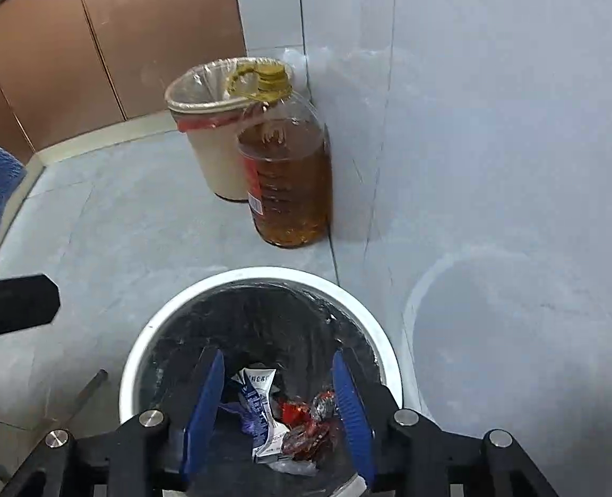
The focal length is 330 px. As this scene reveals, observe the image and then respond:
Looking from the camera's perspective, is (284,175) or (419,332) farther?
(284,175)

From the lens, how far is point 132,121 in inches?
36.68

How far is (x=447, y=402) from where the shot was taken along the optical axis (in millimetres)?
168

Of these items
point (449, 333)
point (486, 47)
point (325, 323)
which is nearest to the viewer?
point (486, 47)

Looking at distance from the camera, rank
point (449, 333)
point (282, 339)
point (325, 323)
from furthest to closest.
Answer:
point (282, 339), point (325, 323), point (449, 333)

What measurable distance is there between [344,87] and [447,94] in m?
0.253

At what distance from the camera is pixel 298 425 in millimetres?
361

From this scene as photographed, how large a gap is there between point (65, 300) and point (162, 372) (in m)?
0.512

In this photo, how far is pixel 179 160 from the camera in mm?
883

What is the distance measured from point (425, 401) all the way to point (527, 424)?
118 mm

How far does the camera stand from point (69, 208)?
78.8 cm

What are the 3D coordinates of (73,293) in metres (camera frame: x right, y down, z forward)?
(-0.527, 0.093, 0.604)

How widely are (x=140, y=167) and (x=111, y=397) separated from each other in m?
0.675

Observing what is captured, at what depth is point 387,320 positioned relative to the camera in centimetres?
30.1

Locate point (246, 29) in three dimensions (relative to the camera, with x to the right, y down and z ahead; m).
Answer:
(-0.127, -0.525, 0.642)

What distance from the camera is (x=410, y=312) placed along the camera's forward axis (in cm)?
23.6

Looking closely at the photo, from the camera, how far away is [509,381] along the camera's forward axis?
0.107 metres

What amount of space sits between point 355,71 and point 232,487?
43.1cm

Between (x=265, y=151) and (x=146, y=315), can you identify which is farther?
(x=146, y=315)

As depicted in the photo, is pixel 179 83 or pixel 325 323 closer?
pixel 325 323

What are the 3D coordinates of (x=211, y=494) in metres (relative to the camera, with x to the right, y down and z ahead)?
(-0.077, 0.211, 0.214)

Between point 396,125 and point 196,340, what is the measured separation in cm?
27.9

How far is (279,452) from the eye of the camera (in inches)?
13.52
